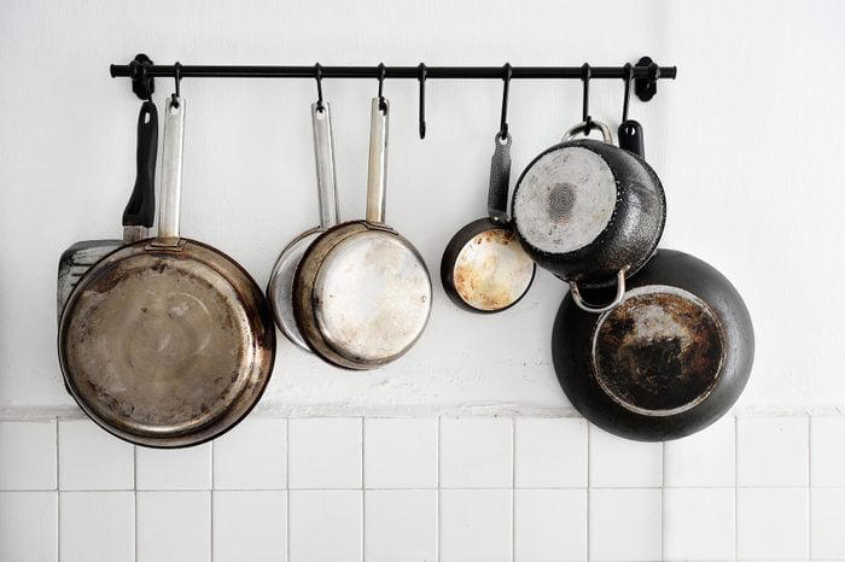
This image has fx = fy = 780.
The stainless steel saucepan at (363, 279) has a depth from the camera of 39.6 inches.
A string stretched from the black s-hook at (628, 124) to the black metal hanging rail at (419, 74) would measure 11.3 inches.
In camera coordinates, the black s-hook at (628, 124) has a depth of 41.2 inches.
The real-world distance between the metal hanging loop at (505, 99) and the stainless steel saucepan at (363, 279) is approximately 11.7 inches.
